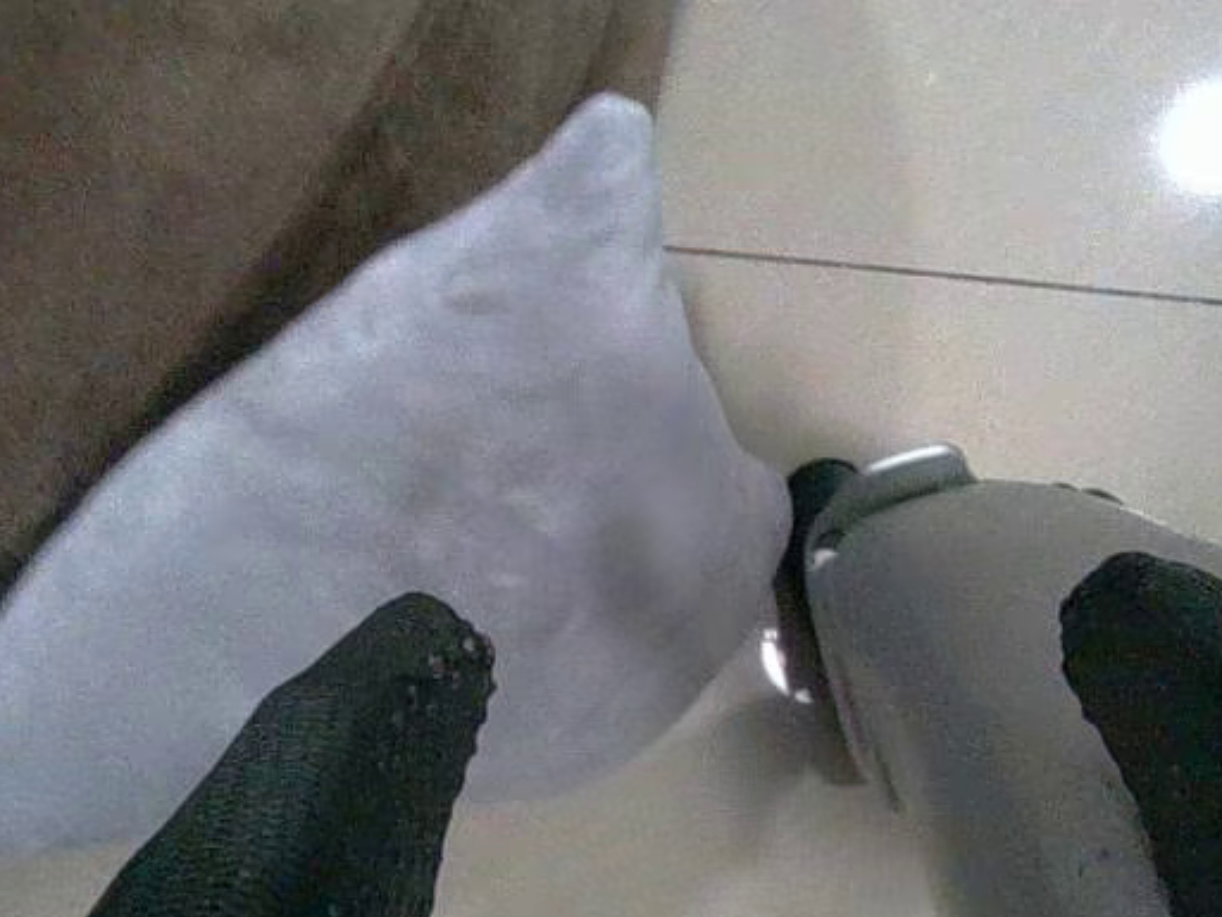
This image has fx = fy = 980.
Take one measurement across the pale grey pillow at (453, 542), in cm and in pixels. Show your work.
True size: about 25.1 cm
Endpoints: (31, 850), (701, 362)
Size in pixels = sqrt((701 - 31)^2 + (850 - 362)^2) = 829 px
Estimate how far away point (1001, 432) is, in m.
0.612
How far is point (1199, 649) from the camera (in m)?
0.084
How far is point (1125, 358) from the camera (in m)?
0.605
